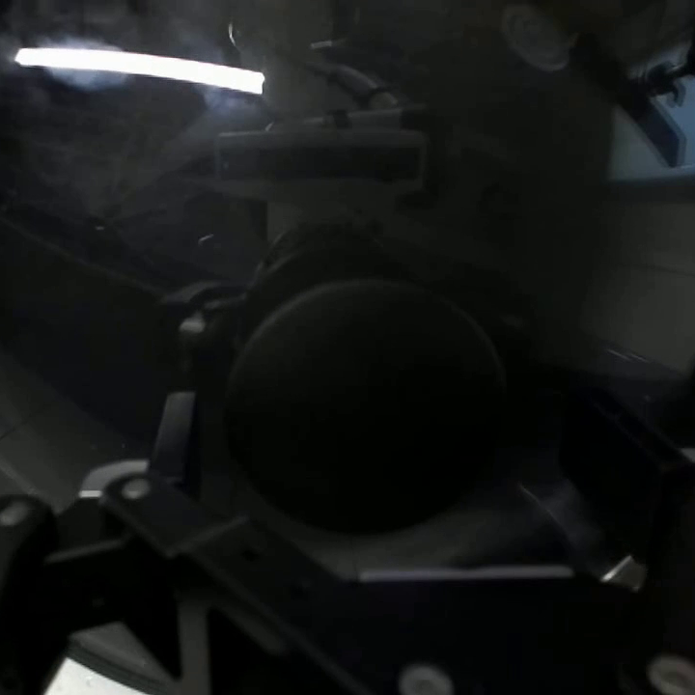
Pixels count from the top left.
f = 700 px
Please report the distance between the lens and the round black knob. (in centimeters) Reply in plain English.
The depth is 14.4 centimeters.
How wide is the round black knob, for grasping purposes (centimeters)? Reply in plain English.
About 5.2 centimeters, judging by the image.
